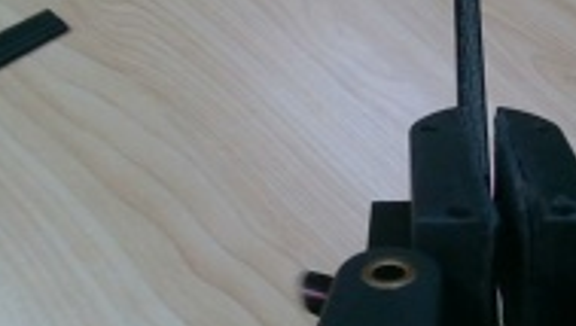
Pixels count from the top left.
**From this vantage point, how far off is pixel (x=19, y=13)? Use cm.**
About 36.9 cm

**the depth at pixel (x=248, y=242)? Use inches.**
About 11.2 in

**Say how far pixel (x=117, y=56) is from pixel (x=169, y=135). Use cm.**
About 5.8 cm

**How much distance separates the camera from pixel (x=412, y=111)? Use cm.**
About 30.5 cm

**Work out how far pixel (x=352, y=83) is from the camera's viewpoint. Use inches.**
About 12.5 in

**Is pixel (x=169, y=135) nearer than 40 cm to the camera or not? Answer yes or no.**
Yes

